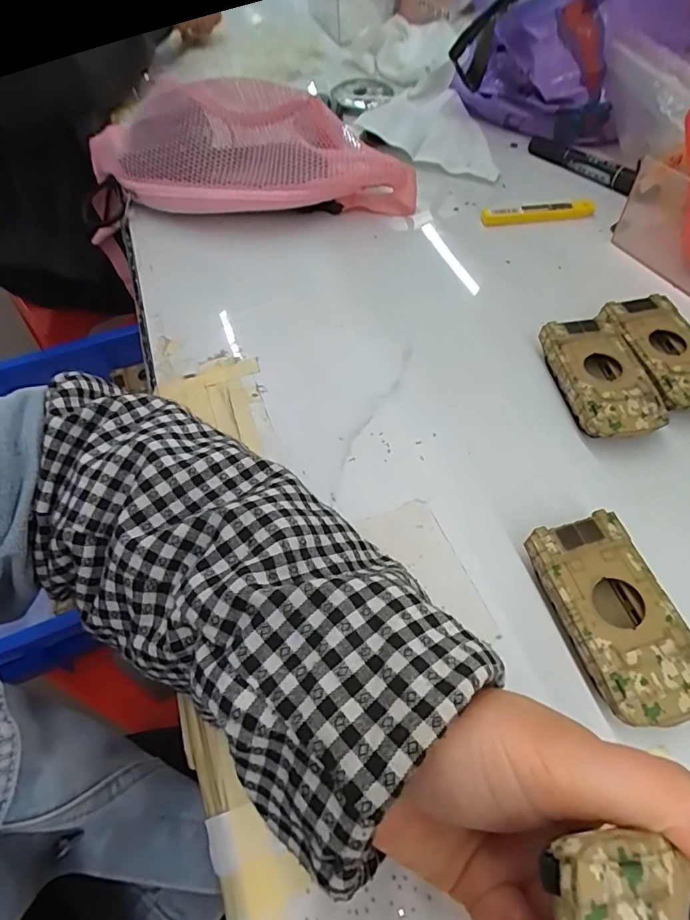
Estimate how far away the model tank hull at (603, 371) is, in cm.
32.7
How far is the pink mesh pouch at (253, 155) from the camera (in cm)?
43.6
